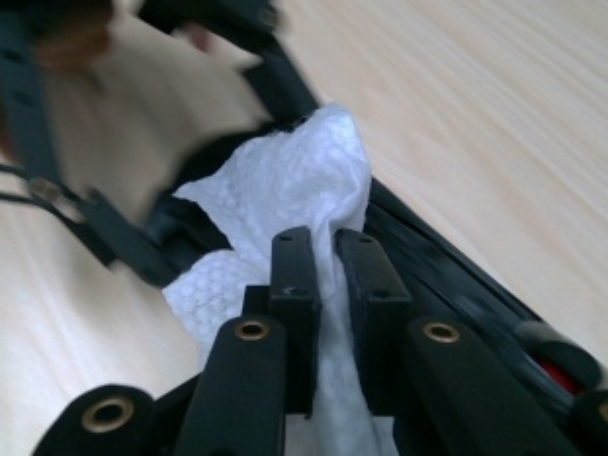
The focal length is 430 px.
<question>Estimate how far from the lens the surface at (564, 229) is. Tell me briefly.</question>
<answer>18.0cm or so.</answer>
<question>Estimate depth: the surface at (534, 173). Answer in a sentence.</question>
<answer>The surface at (534, 173) sits about 19.5cm away.</answer>
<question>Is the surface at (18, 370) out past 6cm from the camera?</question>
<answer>Yes.</answer>
